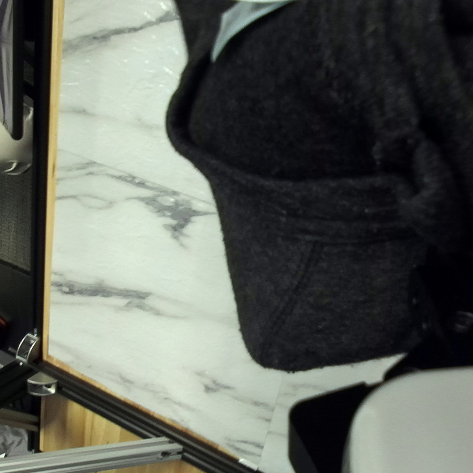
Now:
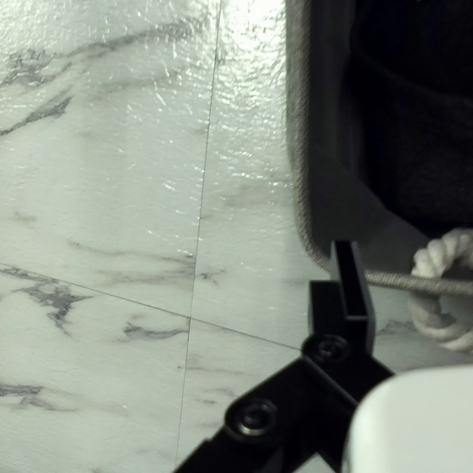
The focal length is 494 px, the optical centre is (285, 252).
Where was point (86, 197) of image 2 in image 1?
hidden
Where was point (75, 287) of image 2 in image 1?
[197, 202]
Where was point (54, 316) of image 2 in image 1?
[171, 227]
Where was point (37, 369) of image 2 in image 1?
[146, 276]
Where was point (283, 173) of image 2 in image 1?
hidden
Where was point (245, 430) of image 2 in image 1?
on the gripper
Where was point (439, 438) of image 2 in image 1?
on the gripper
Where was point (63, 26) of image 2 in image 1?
out of view
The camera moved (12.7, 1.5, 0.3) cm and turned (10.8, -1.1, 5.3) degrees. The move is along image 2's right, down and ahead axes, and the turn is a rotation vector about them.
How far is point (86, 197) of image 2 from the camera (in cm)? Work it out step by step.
Same point in image 1: hidden, so can't triangulate
Depth ~ 45.4 cm
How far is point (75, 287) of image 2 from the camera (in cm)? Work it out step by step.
Same point in image 1: (197, 202)
Lens distortion: small
Without the rotation = (197, 202) rotated by (-10.8, 1.1, -5.3) degrees = (207, 303)
Disparity in x = 207 - 75 = 132 px
Pixels from centre = 207 - 285 = -78 px
Depth = (focal length * move right - pixels from centre * move ahead) / disparity = (494 * 12.7 - (-78) * 0.3) / 132 = (6273.8 - (-23.4)) / 132 = 6297.2 / 132 = 47.7 cm
